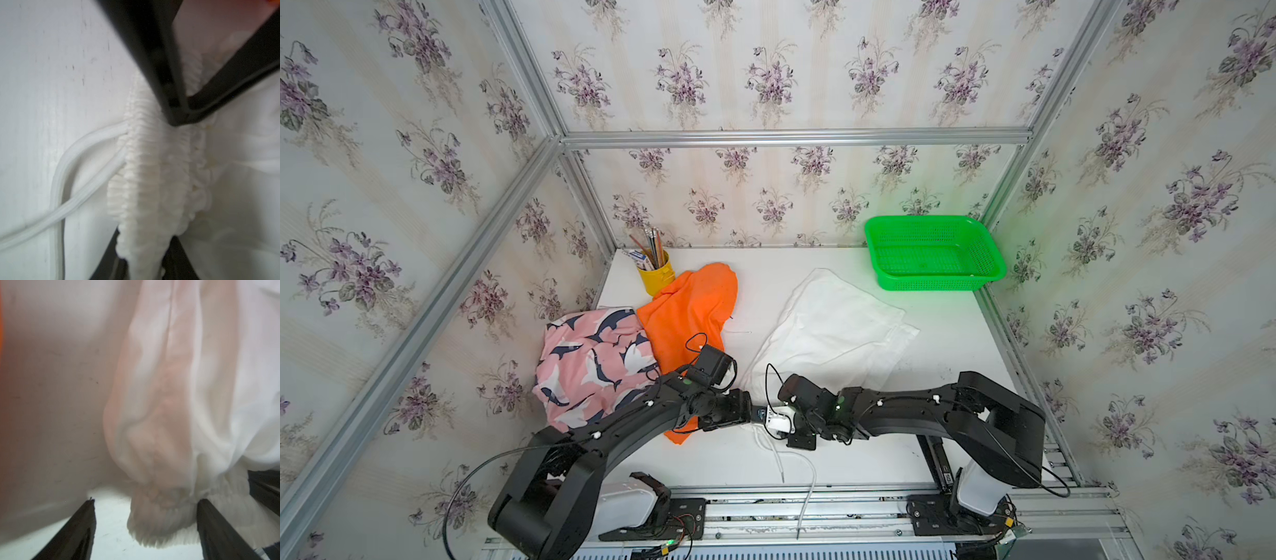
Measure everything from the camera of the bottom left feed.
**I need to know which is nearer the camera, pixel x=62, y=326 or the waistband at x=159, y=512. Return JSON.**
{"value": "pixel x=62, y=326"}

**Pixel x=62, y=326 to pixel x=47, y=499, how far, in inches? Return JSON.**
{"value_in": 3.3}

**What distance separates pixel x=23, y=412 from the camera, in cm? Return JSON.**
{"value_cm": 7.3}

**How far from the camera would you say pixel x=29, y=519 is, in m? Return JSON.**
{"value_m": 0.090}

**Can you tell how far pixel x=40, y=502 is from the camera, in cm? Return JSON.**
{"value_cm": 8.9}

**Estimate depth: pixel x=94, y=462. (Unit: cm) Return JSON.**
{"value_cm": 9.3}

